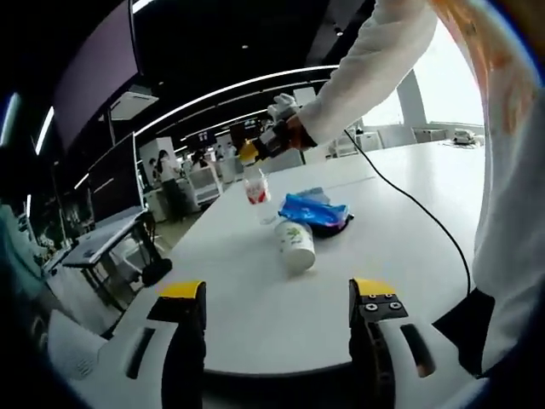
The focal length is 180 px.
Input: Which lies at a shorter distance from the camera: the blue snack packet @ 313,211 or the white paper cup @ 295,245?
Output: The white paper cup
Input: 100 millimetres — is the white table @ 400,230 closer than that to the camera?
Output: No
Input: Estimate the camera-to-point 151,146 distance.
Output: 3609 millimetres
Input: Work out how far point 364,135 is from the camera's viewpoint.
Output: 3122 millimetres
